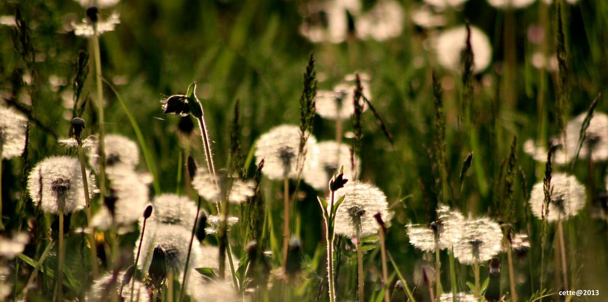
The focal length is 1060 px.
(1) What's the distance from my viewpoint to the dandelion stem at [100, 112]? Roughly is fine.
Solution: Looks like 68 centimetres.
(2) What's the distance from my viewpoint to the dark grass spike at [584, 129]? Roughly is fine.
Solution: Looks like 69 centimetres.
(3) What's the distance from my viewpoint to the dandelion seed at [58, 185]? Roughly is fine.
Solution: Looks like 64 centimetres.
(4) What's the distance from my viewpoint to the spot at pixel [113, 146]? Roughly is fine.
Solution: Looks like 78 centimetres.
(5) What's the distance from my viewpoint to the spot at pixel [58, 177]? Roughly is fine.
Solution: Looks like 65 centimetres.
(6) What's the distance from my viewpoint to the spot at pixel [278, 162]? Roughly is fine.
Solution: Looks like 77 centimetres.
